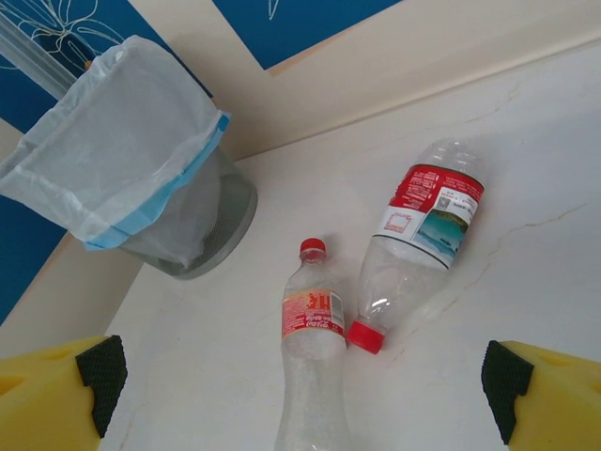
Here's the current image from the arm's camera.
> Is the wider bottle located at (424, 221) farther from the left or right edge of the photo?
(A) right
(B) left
B
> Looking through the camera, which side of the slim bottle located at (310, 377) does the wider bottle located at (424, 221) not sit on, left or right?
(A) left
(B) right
A
